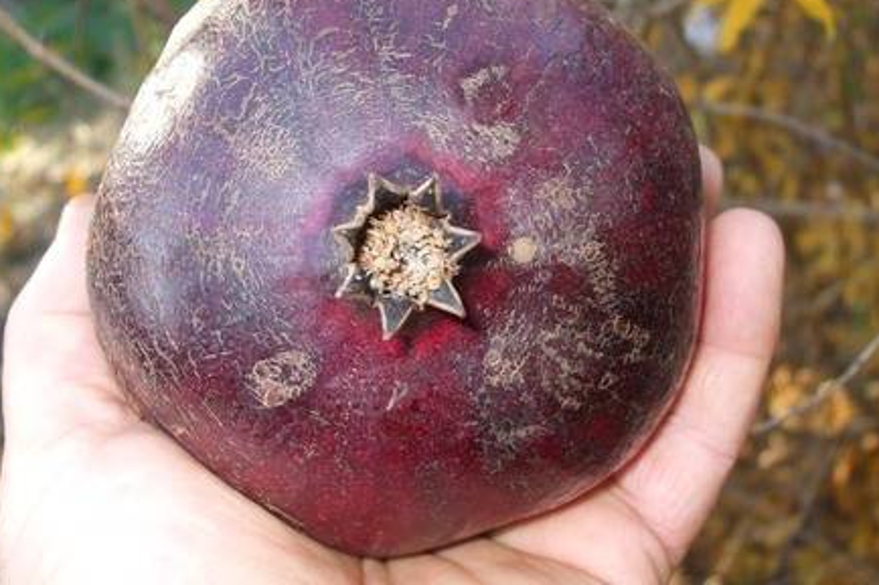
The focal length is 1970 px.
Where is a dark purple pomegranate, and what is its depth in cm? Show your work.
Position in the image: (400, 243)
Edge pixels: (138, 104), (673, 389)
Size in pixels = √((673 − 138)² + (389 − 104)²) = 606 px
Real size ≈ 10.8 cm
Depth = focal length × real size / size in pixels = 1970 × 10.8 / 606 = 35.1 cm
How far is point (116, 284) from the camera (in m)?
0.361
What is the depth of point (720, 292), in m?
0.434
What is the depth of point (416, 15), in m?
0.355
